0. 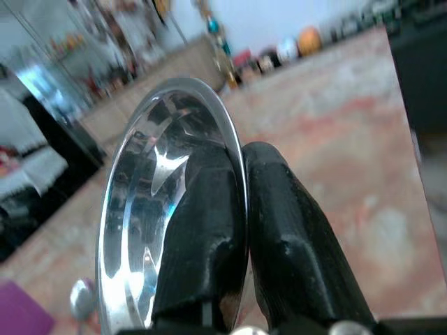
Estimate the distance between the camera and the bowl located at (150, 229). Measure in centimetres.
About 18.6 cm

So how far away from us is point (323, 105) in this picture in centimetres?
About 49.7 cm

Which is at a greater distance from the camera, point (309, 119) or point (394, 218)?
Point (309, 119)

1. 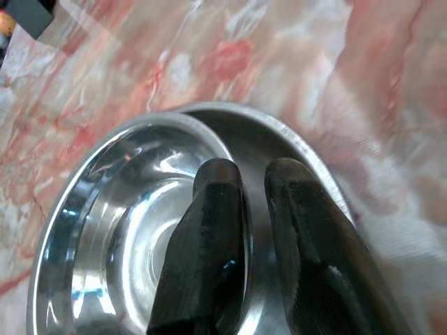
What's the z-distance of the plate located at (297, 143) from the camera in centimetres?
About 13.1 cm

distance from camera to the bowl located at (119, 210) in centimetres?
About 18.4 cm

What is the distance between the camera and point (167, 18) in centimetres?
About 27.3 cm

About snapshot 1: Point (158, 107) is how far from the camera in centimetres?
About 23.1 cm

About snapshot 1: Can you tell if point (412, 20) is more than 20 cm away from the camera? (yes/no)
No

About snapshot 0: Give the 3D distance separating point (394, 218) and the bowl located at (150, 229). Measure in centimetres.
About 21.0 cm

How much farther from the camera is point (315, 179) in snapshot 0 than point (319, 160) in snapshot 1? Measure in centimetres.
22.3 cm

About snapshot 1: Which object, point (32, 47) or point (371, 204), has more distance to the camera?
Point (32, 47)

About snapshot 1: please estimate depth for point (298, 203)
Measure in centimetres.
About 6.8 cm

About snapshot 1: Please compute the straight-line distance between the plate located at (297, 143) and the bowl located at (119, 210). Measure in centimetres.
About 12.3 cm

